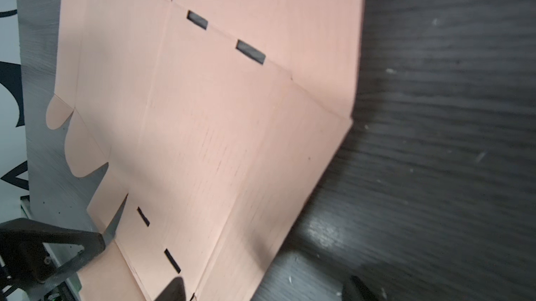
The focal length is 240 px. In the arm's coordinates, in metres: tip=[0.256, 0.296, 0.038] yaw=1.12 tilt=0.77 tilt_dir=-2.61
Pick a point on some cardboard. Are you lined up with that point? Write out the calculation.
Cardboard: pixel (216, 132)
Going straight down, the gripper lands at: (293, 264)
Gap right in the image ≈ -0.039 m
Gap up in the image ≈ 0.059 m
Image right, in the arm's axes = (cos(yaw), sin(yaw)) = (cos(1.12), sin(1.12)) = (0.436, 0.900)
Image up, in the arm's axes = (-sin(yaw), cos(yaw)) = (-0.900, 0.436)
Move = gap right * image right + gap up * image up = -0.039 * (0.436, 0.900) + 0.059 * (-0.900, 0.436) = (-0.070, -0.009) m
Goal = tip + move = (0.256, 0.296) + (-0.070, -0.009) = (0.186, 0.287) m
Distance to move = sqrt((-0.070)^2 + (-0.009)^2) = 0.071 m
Lined up (within 0.02 m)? 0.071 >= 0.02, so no
